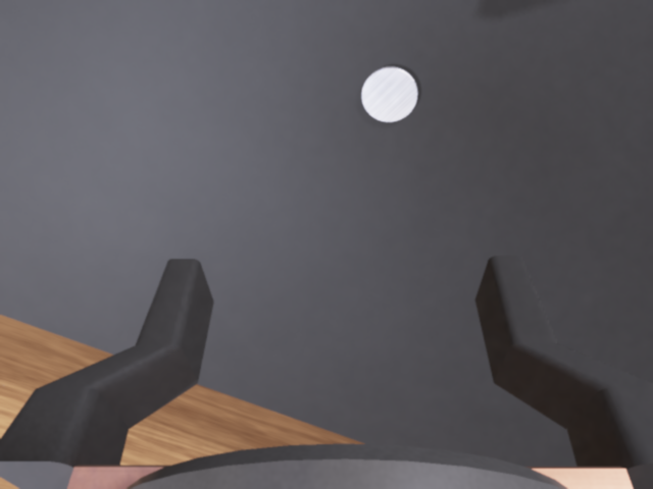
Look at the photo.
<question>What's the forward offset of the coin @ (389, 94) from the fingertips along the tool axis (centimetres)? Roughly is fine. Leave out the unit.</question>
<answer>9</answer>
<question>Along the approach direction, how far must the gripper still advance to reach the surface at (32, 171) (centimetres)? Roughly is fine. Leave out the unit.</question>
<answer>10</answer>
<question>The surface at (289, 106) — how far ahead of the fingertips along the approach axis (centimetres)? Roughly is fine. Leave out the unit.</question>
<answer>10</answer>
